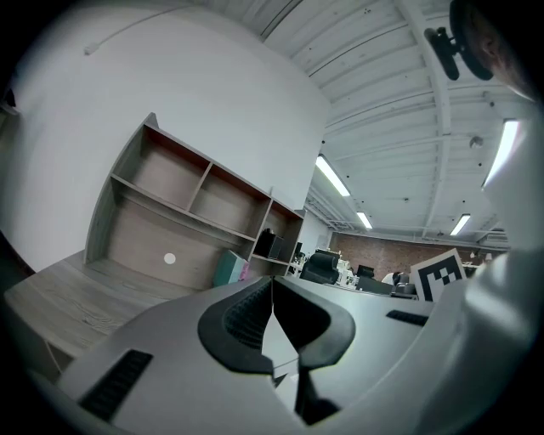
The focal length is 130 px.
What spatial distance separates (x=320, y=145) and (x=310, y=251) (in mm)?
4552

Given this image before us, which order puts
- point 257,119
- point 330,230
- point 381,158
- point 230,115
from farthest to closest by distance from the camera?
point 330,230 → point 381,158 → point 257,119 → point 230,115

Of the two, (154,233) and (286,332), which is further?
(154,233)

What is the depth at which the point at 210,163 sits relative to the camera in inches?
17.24

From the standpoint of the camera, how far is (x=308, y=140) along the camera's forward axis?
957 mm

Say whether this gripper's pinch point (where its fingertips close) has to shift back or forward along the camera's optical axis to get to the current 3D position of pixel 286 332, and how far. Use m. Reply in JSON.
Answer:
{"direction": "back", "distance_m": 0.028}

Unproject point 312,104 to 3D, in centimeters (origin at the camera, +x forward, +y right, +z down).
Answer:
(100.7, 40.9, -111.3)

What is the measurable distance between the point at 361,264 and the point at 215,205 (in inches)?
226.67

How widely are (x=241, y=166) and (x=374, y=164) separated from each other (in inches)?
97.46

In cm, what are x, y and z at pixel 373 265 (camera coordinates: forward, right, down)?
(396.3, 390.3, 190.7)

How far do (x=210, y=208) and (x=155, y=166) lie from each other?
314 mm

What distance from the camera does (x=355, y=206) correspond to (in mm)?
3422

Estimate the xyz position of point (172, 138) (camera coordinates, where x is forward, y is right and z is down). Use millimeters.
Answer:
(352, -352, -279)

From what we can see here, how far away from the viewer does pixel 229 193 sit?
0.618 metres

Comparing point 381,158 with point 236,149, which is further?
point 381,158

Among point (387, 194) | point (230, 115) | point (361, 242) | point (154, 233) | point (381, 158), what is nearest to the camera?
point (154, 233)

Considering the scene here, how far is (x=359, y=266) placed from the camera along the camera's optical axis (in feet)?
12.714

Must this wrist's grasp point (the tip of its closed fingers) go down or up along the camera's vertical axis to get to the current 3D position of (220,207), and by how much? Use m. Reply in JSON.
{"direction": "up", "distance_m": 0.092}

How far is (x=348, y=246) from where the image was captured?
198.71 inches

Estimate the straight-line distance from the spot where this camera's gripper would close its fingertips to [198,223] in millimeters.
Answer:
531

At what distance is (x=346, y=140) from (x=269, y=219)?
200.0cm

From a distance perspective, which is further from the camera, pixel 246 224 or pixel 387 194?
pixel 387 194

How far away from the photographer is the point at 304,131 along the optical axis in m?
0.930

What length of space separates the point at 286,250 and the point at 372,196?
128.29 inches

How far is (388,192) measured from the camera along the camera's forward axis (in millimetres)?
2309

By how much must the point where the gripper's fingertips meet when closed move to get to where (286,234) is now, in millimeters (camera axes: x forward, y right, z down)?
(682, 90, 67)

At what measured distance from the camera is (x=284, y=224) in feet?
2.702
